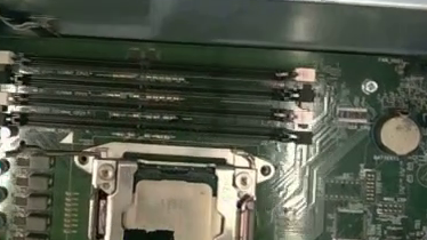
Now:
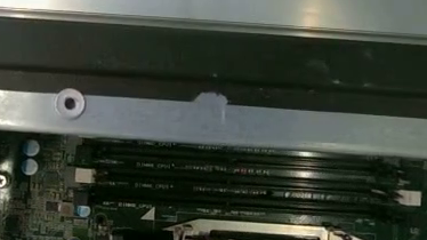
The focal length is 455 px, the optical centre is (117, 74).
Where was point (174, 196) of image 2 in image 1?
[90, 120]
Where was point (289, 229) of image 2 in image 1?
[197, 151]
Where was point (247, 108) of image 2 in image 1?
out of view
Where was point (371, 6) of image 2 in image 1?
out of view
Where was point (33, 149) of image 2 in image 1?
out of view
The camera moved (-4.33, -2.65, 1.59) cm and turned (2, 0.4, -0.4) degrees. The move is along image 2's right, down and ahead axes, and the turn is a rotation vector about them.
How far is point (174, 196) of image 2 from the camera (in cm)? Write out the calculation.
Match in image 1: (90, 120)
Lens distortion: small
Without the rotation = (90, 120) rotated by (-2, -0.4, 0.4) degrees = (86, 136)
Disparity in x = 86 - 174 = -88 px
Pixels from centre = 86 - 117 = -31 px
Depth = (focal length * move right - pixels from centre * move ahead) / disparity = (455 * (-4.33) - (-31) * 1.59) / (-88) = (-1970.15 - (-49.29)) / (-88) = -1920.86 / (-88) = 21.8 cm
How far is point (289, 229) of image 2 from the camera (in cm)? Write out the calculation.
Match in image 1: (197, 151)
Lens distortion: small
Without the rotation = (197, 151) rotated by (-2, -0.4, 0.4) degrees = (194, 168)
Disparity in x = 194 - 289 = -95 px
Pixels from centre = 194 - 117 = 77 px
Depth = (focal length * move right - pixels from centre * move ahead) / disparity = (455 * (-4.33) - 77 * 1.59) / (-95) = (-1970.15 - 122.43) / (-95) = -2092.58 / (-95) = 22.0 cm
